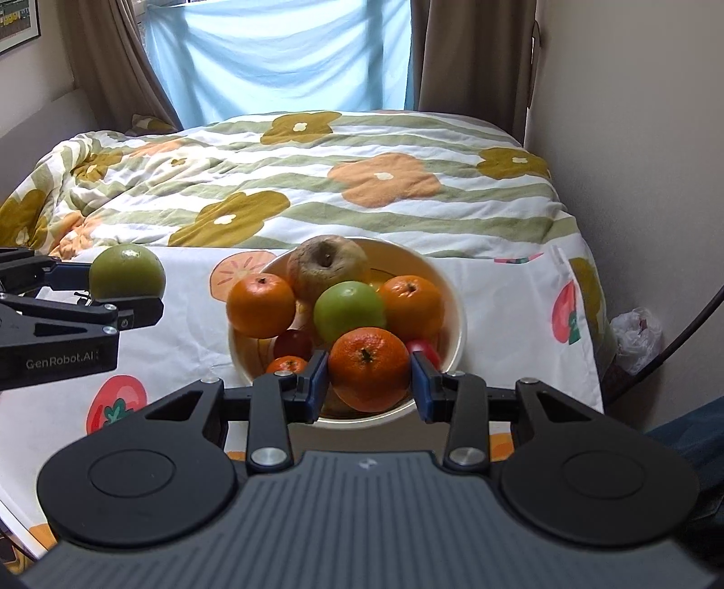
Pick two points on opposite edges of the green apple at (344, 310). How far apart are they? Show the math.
Physical size ~ 5.2 cm
Opposite edges: (313, 320), (381, 299)
Size in pixels = sqrt((381 - 313)**2 + (320 - 299)**2) = 71 px
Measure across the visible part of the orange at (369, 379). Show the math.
Physical size ~ 3.5 cm
Opposite edges: (369, 327), (369, 413)
Size in pixels = 413 - 327 = 86 px
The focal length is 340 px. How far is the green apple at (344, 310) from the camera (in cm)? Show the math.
Depth = focal length * physical size / size in pixels = 340 * 5.2 / 71 = 24.9 cm
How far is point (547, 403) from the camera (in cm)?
7.8
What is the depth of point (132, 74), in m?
1.149
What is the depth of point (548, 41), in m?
0.887
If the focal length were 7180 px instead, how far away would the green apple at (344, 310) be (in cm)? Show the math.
Depth = focal length * physical size / size in pixels = 7180 * 5.2 / 71 = 525.9 cm
